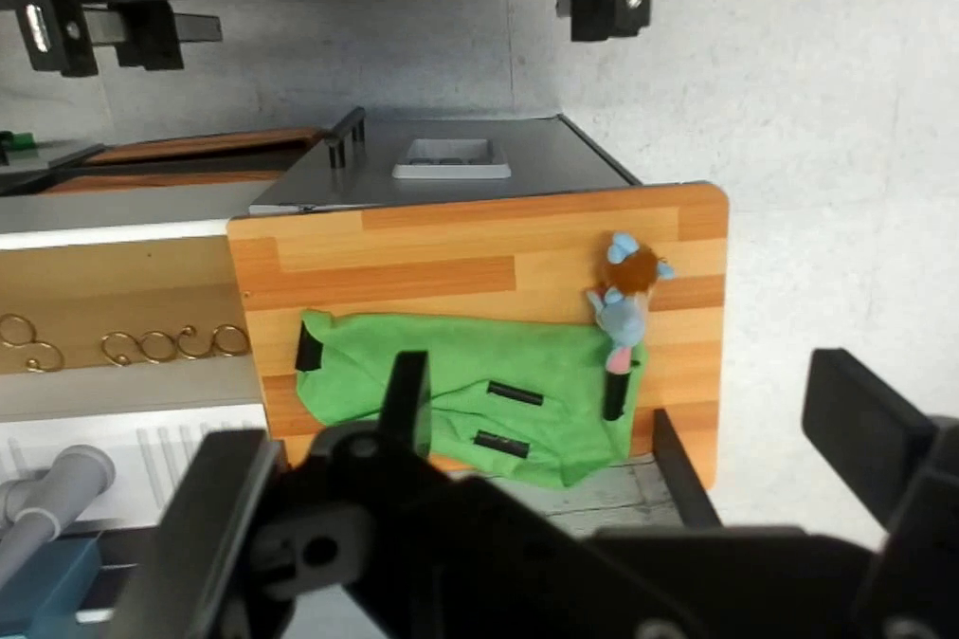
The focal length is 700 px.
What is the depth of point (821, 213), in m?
1.091
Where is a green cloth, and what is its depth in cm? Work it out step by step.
Location: (543, 357)
Edge pixels: (464, 462), (475, 320)
Size in pixels = √((475 - 464)² + (462 - 320)²) = 142 px
Physical size ≈ 12.4 cm
Distance = focal length × physical size / size in pixels = 700 × 12.4 / 142 = 61.1 cm
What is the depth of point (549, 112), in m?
1.013
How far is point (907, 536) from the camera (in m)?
0.086
